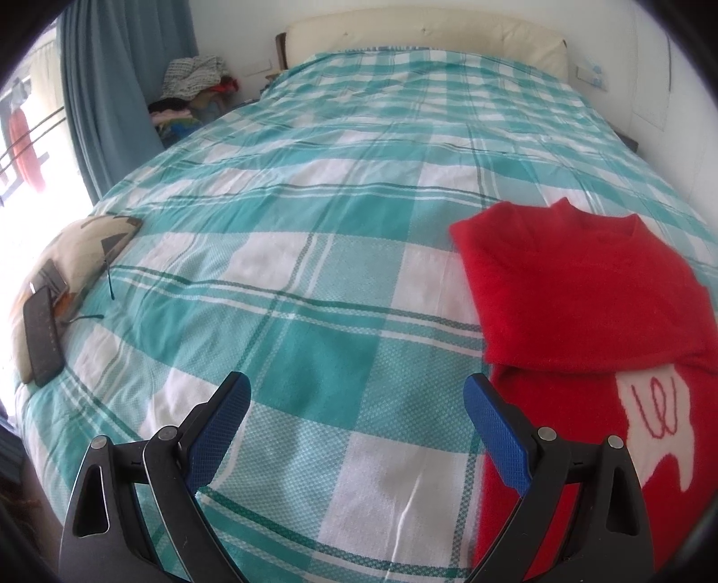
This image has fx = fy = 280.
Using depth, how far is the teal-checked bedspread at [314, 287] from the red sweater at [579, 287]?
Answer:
24.1 centimetres
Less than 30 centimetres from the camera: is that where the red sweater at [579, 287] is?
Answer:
yes
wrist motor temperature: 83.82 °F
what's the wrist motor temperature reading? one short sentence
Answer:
the wrist motor is at 83.82 °F.
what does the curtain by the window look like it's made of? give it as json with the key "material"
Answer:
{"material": "fabric"}
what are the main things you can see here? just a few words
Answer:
bed, checked cover, folded garment, curtain, cushion, clothes pile
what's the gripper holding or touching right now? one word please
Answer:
nothing
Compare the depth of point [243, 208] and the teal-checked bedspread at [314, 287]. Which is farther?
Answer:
point [243, 208]
